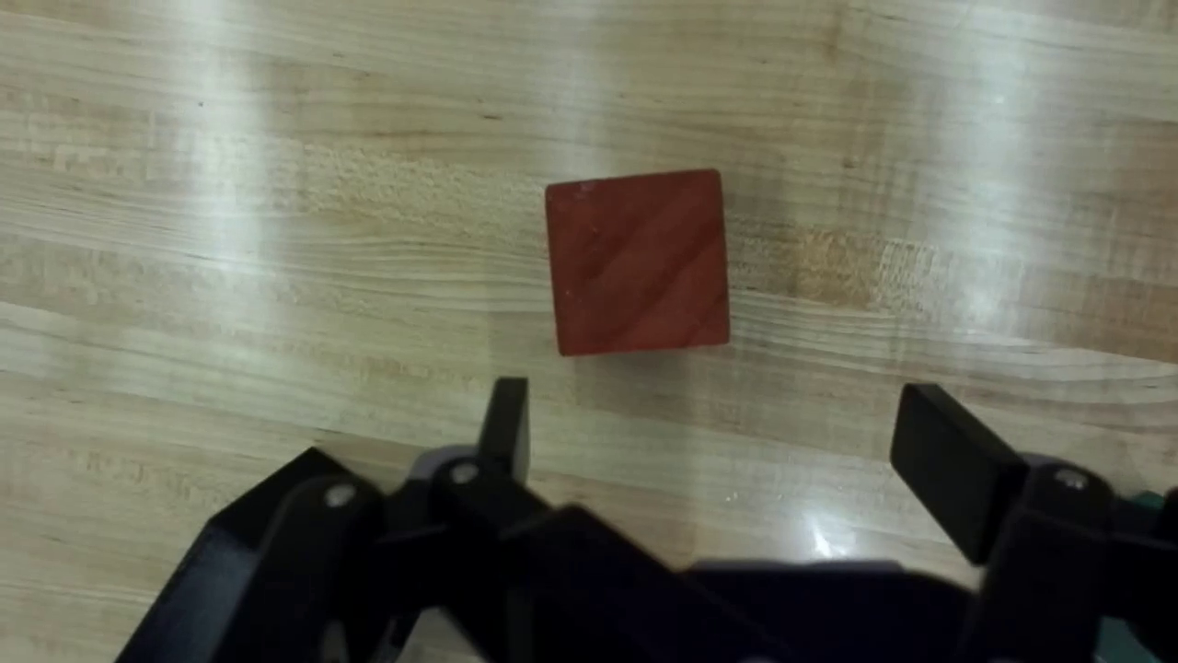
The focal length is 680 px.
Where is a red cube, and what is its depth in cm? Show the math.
Position in the image: (639, 262)
Edge pixels: (550, 270), (727, 256)
Size in pixels = √((727 - 550)² + (270 - 256)²) = 178 px
Physical size ≈ 4.8 cm
Distance from the camera = focal length × physical size / size in pixels = 680 × 4.8 / 178 = 18.3 cm
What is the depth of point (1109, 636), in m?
0.221
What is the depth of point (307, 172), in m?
0.241
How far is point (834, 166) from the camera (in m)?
0.232
